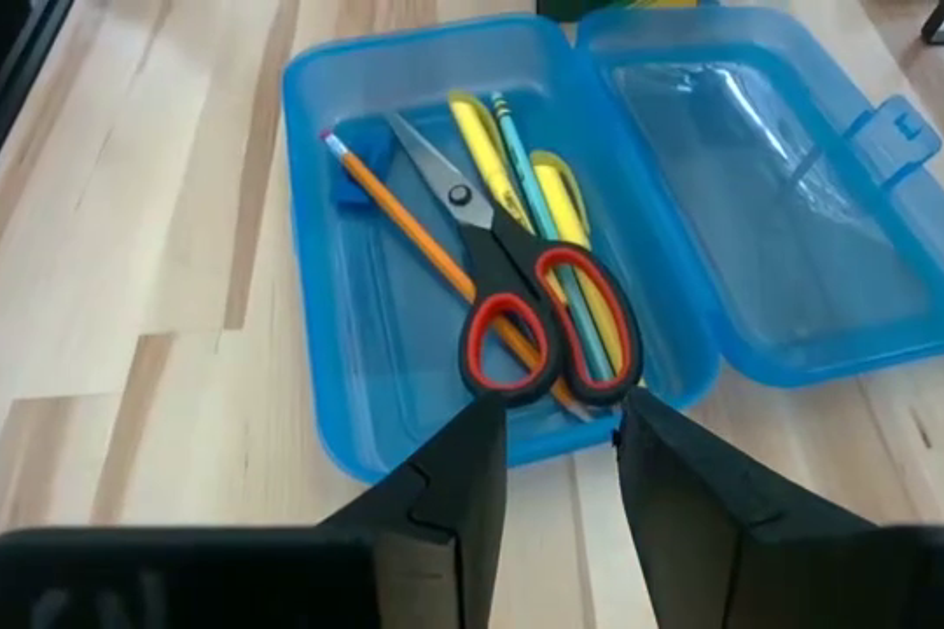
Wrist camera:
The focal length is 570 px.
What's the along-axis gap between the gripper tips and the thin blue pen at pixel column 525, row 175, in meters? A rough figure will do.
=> 0.19 m
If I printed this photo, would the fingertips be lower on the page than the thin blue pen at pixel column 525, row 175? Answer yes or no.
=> Yes
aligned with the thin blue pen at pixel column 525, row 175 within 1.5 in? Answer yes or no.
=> Yes
